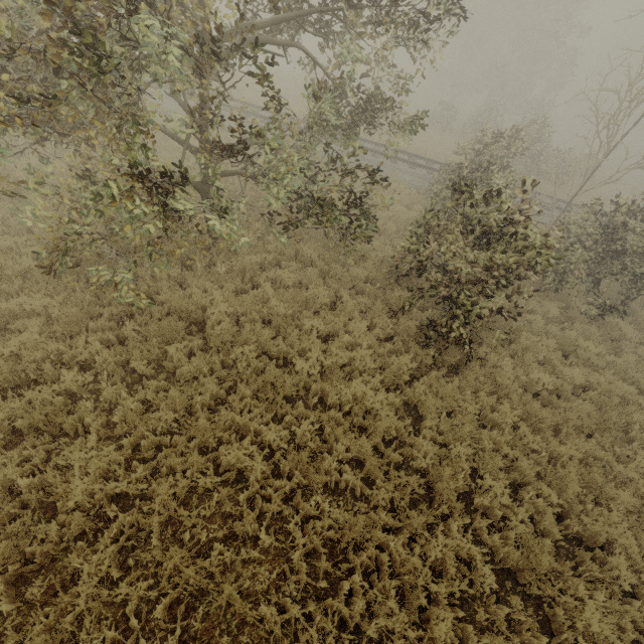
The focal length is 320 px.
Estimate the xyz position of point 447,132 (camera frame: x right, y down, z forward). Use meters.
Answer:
(10.00, -15.14, 25.70)

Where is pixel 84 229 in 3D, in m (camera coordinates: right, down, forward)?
(-3.74, -1.45, 5.06)

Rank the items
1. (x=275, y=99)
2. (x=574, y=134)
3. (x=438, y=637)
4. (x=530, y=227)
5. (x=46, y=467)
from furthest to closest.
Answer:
1. (x=574, y=134)
2. (x=530, y=227)
3. (x=275, y=99)
4. (x=46, y=467)
5. (x=438, y=637)

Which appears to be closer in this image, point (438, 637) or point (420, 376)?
point (438, 637)

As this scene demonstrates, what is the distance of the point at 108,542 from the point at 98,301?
451 centimetres

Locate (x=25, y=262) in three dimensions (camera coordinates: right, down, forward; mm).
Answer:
(-5960, -1204, 6477)

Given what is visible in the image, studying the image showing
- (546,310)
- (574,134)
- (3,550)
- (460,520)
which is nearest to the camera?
(3,550)

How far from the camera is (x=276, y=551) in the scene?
4527mm

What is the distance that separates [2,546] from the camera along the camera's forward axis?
3.50 meters

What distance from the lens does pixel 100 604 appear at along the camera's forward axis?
3771 millimetres

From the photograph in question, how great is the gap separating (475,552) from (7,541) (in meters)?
5.90

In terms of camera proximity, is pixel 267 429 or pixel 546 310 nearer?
pixel 267 429

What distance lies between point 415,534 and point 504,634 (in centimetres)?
158

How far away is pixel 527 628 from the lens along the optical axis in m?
4.54

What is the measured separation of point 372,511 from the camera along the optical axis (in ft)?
16.2

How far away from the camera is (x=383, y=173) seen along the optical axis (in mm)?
15672

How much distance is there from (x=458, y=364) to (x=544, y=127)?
20130 mm

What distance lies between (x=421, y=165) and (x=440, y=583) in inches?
677

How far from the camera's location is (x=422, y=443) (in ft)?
19.6

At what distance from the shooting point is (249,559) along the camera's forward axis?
4.40 meters

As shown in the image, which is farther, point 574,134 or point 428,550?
point 574,134

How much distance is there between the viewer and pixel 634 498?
5.77 meters
